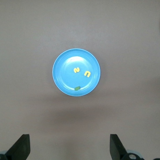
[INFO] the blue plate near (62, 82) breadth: 20.0 centimetres
